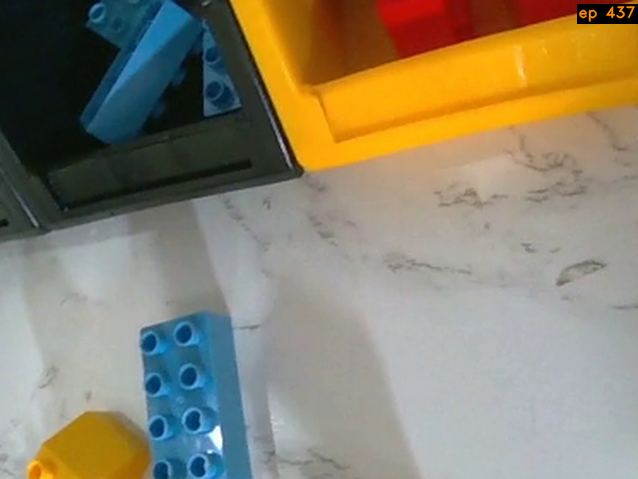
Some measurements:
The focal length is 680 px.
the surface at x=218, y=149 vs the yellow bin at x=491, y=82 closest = The yellow bin at x=491, y=82.
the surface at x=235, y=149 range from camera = 9.4 in.
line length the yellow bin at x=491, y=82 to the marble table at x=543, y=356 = 3.4 in.
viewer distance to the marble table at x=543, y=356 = 8.6 in.
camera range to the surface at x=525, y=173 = 9.3 in.
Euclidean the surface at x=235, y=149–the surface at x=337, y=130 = 1.5 in.
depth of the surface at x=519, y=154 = 9.4 in.
